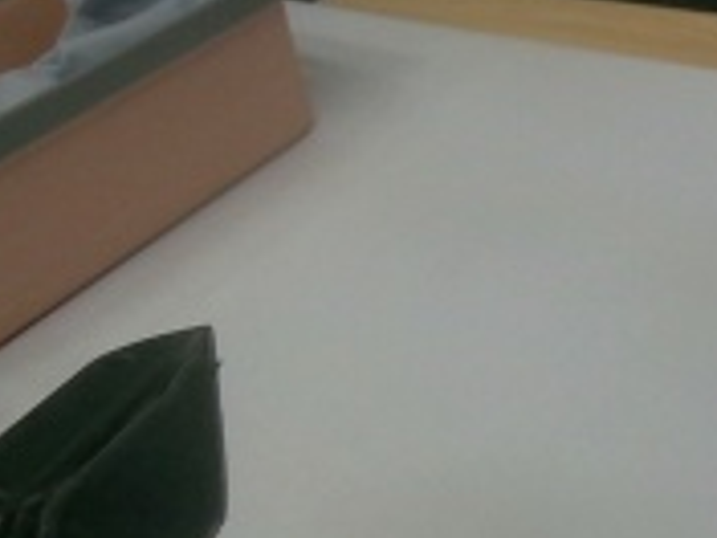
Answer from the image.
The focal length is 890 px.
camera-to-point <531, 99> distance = 45.6 cm
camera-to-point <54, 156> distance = 39.7 cm
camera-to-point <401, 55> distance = 54.3 cm
